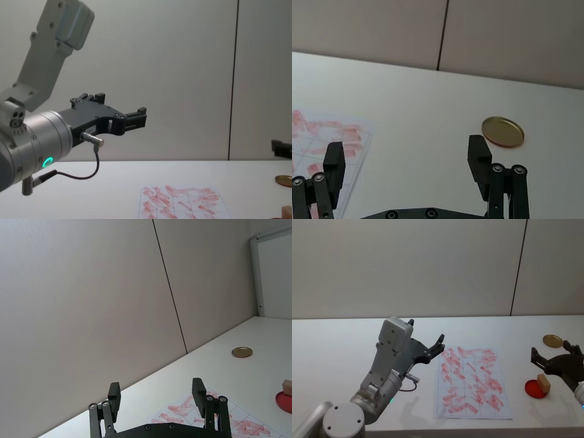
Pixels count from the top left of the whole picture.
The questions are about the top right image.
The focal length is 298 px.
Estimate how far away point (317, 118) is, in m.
0.462
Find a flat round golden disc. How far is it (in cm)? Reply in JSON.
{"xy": [502, 130], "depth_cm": 45.9}
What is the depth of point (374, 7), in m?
0.545
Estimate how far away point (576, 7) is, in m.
0.486
